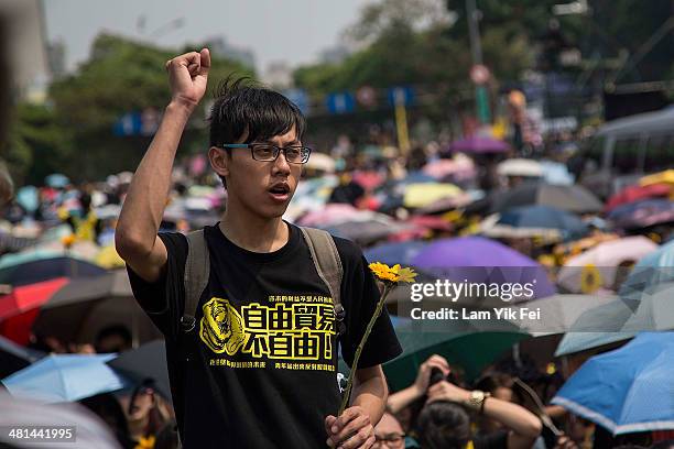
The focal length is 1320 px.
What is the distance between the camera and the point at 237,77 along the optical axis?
329 centimetres

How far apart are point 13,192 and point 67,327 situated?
6345 mm

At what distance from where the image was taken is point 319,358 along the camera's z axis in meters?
2.85

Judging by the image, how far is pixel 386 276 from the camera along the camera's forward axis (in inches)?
107

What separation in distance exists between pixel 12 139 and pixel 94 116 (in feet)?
255

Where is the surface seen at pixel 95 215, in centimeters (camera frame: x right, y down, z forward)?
(-314, -12, 1714)

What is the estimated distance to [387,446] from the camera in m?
4.97

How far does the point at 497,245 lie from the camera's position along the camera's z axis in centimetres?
983

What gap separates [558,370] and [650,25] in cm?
4433

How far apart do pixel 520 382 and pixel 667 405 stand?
102cm

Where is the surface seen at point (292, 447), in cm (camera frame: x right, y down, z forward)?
(-9, 47, 276)

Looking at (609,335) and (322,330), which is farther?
(609,335)

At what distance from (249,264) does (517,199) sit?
540 inches

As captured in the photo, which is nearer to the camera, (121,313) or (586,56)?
(121,313)

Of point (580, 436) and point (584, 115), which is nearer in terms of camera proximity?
point (580, 436)

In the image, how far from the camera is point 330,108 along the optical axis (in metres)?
72.5

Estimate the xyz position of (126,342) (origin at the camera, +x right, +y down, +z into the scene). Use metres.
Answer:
(-1.36, 0.76, 8.51)

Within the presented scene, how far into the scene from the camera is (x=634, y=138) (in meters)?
22.5

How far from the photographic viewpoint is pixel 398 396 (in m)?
5.14

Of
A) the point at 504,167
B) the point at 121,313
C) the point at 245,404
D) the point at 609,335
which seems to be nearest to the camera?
the point at 245,404

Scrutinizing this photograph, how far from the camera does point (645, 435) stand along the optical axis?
5.09 metres

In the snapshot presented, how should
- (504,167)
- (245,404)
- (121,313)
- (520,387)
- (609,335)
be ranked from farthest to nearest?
1. (504,167)
2. (121,313)
3. (520,387)
4. (609,335)
5. (245,404)

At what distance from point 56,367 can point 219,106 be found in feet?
12.7
